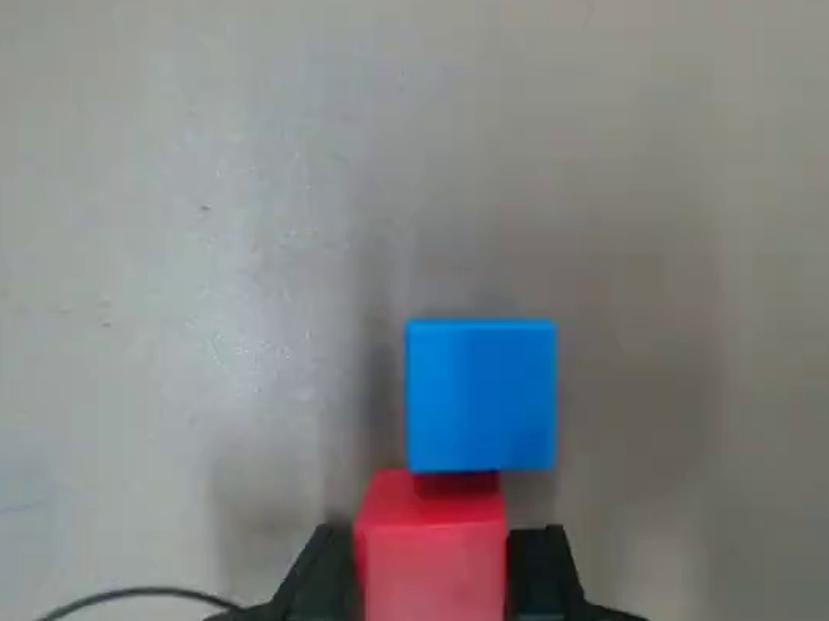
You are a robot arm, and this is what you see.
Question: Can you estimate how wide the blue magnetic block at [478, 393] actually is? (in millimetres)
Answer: That'd be about 35 millimetres.

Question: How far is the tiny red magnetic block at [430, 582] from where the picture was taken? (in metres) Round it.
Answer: 0.13 metres, roughly.

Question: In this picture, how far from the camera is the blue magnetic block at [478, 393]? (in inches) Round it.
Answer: About 5 inches from the camera.

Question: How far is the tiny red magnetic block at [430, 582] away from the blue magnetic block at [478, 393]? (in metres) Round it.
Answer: My estimate is 0.04 metres.

